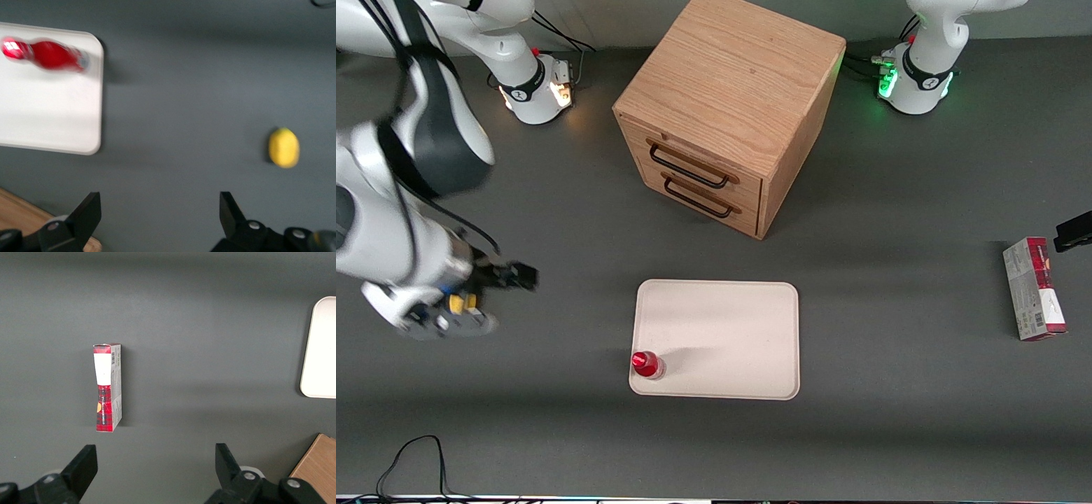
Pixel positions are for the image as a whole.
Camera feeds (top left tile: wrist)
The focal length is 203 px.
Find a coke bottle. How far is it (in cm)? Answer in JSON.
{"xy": [49, 54], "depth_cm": 30.9}
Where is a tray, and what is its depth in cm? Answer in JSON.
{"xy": [48, 116], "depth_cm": 45.8}
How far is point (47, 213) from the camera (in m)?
0.508
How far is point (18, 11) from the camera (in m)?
0.414
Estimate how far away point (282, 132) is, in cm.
43.7
